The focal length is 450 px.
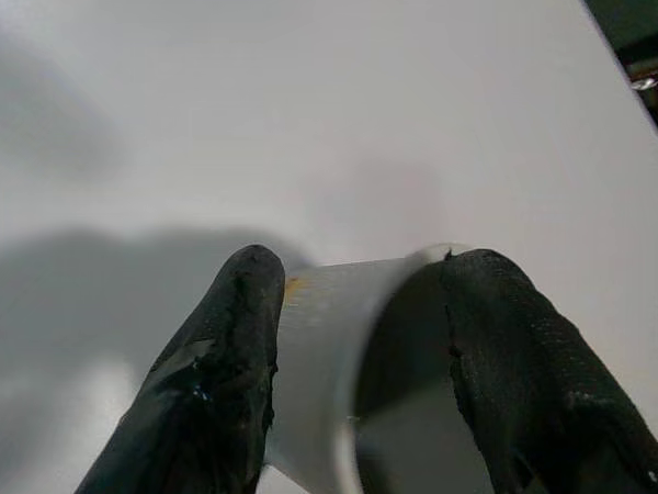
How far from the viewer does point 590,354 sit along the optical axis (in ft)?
0.209

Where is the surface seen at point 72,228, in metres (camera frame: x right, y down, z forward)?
(-0.077, -0.005, 0.134)

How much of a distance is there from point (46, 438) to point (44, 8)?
12.7cm

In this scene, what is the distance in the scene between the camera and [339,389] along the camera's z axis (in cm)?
10.1

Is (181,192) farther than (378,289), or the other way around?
(181,192)

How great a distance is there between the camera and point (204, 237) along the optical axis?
0.157 meters

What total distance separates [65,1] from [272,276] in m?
0.123

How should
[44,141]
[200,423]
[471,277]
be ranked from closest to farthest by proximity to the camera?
[200,423] < [471,277] < [44,141]

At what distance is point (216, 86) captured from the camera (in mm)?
167

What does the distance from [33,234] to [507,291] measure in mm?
127

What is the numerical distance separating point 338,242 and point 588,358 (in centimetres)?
13.3

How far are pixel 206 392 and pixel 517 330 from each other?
46mm

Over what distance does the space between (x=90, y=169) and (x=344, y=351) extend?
0.322 ft

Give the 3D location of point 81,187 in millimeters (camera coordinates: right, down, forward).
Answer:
(-76, -18, 137)

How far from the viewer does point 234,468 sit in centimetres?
6.5

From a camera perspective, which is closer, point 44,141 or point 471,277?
point 471,277

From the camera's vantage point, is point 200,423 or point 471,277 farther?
point 471,277

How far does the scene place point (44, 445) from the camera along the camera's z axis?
0.124 meters

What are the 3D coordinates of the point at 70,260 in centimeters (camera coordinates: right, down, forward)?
(-7.6, 0.4, 13.3)

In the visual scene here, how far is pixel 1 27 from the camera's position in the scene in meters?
0.130

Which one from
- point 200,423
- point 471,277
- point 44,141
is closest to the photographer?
point 200,423

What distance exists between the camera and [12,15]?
0.434 feet

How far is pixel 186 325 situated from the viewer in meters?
0.071
